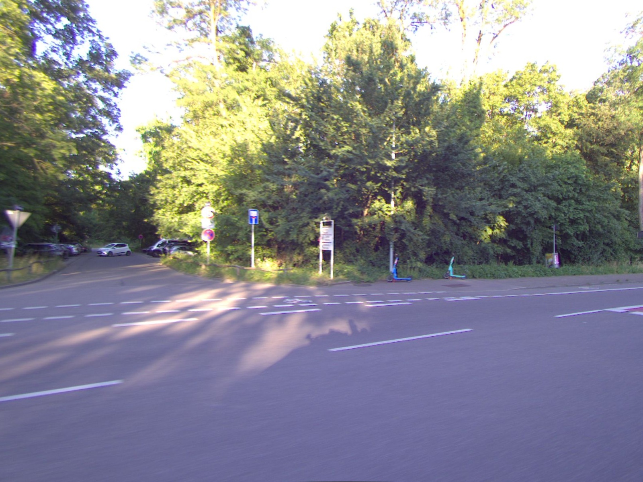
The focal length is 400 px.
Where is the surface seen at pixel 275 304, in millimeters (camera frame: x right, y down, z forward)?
(-1176, 1566, 10187)

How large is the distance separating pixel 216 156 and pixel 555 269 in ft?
68.1

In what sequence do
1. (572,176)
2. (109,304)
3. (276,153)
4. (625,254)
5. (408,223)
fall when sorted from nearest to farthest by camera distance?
(109,304)
(408,223)
(276,153)
(572,176)
(625,254)

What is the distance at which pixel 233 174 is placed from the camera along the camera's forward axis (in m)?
21.8

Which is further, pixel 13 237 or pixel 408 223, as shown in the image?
pixel 13 237

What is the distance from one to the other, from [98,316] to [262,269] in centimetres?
955

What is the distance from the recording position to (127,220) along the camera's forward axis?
66.0 meters

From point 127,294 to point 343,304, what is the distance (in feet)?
21.0

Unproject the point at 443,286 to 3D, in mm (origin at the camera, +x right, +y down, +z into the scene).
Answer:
(4860, 1761, 15527)

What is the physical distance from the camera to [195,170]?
24.4 meters

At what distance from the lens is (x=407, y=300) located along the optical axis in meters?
11.3

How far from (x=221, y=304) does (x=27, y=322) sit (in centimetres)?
384

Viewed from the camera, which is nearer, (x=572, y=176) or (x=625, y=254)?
(x=572, y=176)

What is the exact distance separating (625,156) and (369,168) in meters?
31.0

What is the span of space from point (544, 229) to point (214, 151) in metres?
20.3

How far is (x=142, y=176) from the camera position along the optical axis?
62.4 m

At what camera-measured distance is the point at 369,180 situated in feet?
62.1

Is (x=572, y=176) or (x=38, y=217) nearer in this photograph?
(x=572, y=176)

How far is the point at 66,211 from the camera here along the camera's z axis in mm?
55434

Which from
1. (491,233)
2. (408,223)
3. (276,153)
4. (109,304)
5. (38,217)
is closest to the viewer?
(109,304)

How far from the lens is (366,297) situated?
1202cm

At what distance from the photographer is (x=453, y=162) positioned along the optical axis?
58.9ft

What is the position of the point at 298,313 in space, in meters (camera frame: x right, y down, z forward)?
(-0.52, 1.59, 9.05)
